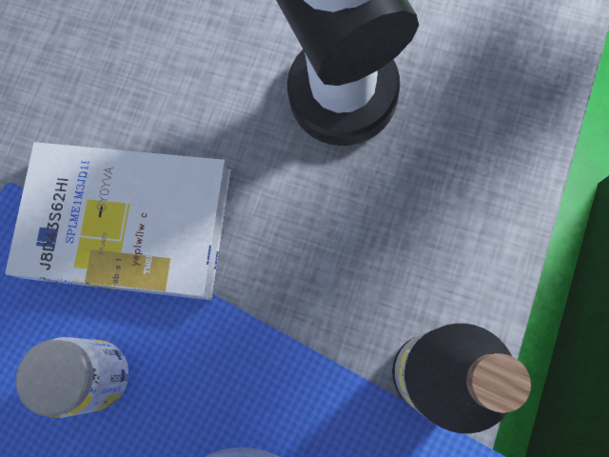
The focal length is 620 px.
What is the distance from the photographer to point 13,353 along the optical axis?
0.65 m

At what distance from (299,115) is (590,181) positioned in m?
1.11

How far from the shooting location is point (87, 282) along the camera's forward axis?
62.7 cm

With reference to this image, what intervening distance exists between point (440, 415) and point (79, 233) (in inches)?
16.16

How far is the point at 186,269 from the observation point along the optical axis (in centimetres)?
62.2

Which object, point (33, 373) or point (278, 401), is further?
point (278, 401)

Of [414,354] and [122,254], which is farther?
[122,254]

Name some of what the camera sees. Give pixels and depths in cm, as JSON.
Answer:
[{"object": "jar", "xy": [71, 376], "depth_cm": 54.2}, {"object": "book", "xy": [121, 220], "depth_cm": 63.8}, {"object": "bottle", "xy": [461, 377], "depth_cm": 36.0}]

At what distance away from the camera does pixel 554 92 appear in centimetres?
67.2

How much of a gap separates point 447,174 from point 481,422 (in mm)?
315

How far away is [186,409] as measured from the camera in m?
0.63

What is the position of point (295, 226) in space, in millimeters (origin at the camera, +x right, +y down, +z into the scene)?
(-10, -3, 662)

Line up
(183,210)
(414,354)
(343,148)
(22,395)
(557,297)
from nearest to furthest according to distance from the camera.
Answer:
(414,354) < (22,395) < (183,210) < (343,148) < (557,297)

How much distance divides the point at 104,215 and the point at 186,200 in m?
0.09

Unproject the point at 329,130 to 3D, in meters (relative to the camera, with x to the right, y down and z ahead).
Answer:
(0.026, -0.102, 0.645)

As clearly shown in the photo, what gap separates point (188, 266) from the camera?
62.3 cm

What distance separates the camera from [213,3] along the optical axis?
72.6 centimetres

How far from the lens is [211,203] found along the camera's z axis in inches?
25.00
